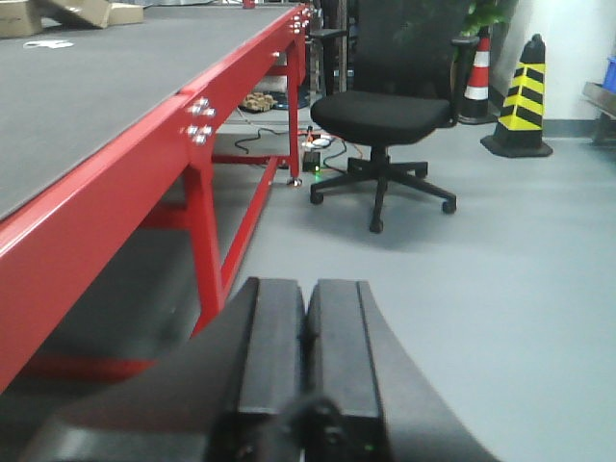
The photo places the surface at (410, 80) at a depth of 6.5 feet.
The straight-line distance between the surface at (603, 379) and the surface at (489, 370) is 0.9 feet.
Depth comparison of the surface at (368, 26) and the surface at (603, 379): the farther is the surface at (368, 26).
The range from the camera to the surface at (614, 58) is 7.7 feet.
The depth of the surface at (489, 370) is 4.0 feet.
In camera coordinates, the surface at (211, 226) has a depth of 3.0 feet.
